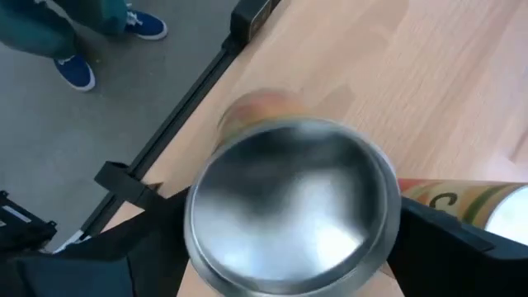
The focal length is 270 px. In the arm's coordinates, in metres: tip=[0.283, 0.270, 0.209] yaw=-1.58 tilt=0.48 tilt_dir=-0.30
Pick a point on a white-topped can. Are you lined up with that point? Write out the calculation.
White-topped can: pixel (462, 198)
Spot straight below the gripper: (287, 196)
Offset right in the image ≈ 0.081 m
Offset up in the image ≈ -0.001 m
Image right, in the arm's axes = (cos(yaw), sin(yaw)) = (cos(-1.58), sin(-1.58)) = (-0.009, -1.000)
Image up, in the arm's axes = (-sin(yaw), cos(yaw)) = (1.000, -0.009)
Move = offset right · image right + offset up · image up = 0.081 · (-0.009, -1.000) + (-0.001) · (1.000, -0.009) = (-0.002, -0.081) m
New position = tip + move = (0.283, 0.270) + (-0.002, -0.081) = (0.281, 0.189) m
Distance to move = √((-0.002)² + (-0.081)²) = 0.081 m
Lined up (within 0.02 m)? 0.081 ≥ 0.02, so no
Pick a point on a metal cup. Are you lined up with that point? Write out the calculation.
Metal cup: pixel (194, 219)
Spot straight below the gripper: (287, 196)
Offset right in the image ≈ -0.035 m
Offset up in the image ≈ -0.004 m
Image right, in the arm's axes = (cos(yaw), sin(yaw)) = (cos(-1.58), sin(-1.58)) = (-0.009, -1.000)
Image up, in the arm's axes = (-sin(yaw), cos(yaw)) = (1.000, -0.009)
Move = offset right · image right + offset up · image up = -0.035 · (-0.009, -1.000) + (-0.004) · (1.000, -0.009) = (-0.004, 0.035) m
New position = tip + move = (0.283, 0.270) + (-0.004, 0.035) = (0.279, 0.305) m
Distance to move = √((-0.004)² + 0.035²) = 0.035 m
Lined up (within 0.02 m)? 0.035 ≥ 0.02, so no
